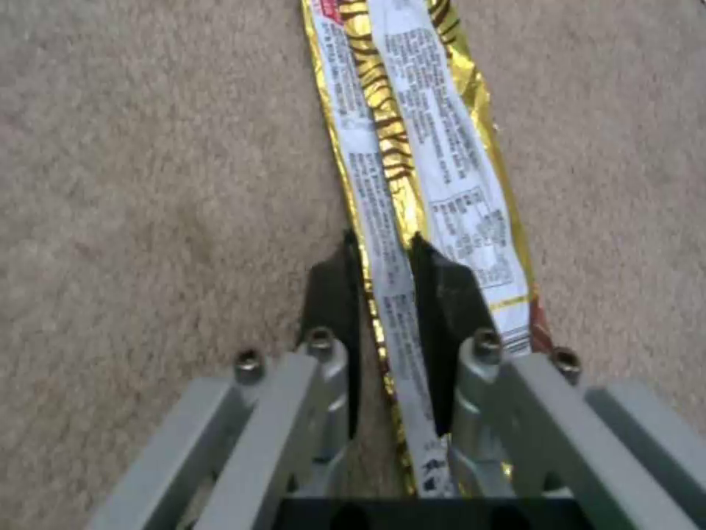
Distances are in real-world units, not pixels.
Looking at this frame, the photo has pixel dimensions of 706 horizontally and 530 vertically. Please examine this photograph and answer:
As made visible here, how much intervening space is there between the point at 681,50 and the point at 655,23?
0.018 m

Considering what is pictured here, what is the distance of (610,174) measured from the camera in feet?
0.544

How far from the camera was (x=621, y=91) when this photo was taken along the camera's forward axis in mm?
180

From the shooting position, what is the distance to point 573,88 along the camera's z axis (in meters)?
0.173

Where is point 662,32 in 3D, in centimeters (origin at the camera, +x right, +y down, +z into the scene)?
(17.6, -10.0, 20.4)

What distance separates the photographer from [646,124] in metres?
0.177

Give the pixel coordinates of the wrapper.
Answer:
(426, 132)

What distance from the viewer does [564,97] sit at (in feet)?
0.562

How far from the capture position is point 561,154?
165 millimetres

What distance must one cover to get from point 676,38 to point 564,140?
0.108 metres

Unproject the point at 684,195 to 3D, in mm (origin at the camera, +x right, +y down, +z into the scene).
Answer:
(158, -25, 171)

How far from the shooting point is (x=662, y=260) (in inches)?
6.43

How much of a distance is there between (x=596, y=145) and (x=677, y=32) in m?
0.101

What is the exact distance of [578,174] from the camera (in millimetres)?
164
